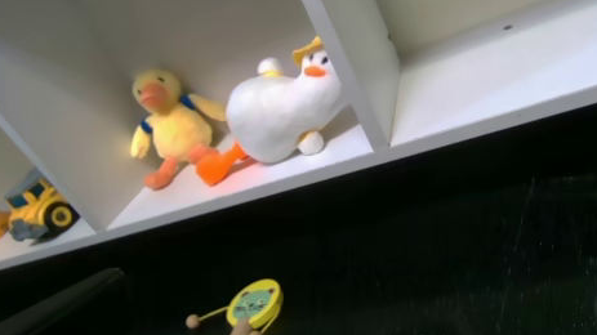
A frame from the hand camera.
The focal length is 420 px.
Work out how far the surface at (228, 214) is from the camera's viewpoint.

About 54.2 centimetres.

How far would I have to move to get from the surface at (422, 298) to the surface at (23, 50) in a straight line?

My estimate is 43.4 centimetres.

Find the depth of the surface at (23, 50).

Roughly 43.1 centimetres from the viewpoint.

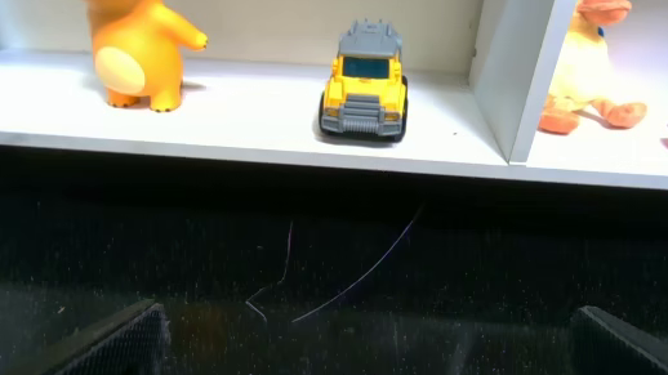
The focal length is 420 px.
Work out how far the surface at (310, 150) is from the camera's viewpoint.

About 30.1 centimetres.

How far would I have to move to get from the surface at (185, 313) to the surface at (455, 356) in a straight line?

My estimate is 18.5 centimetres.

Find the depth of the surface at (347, 125).

Roughly 29.0 centimetres from the viewpoint.

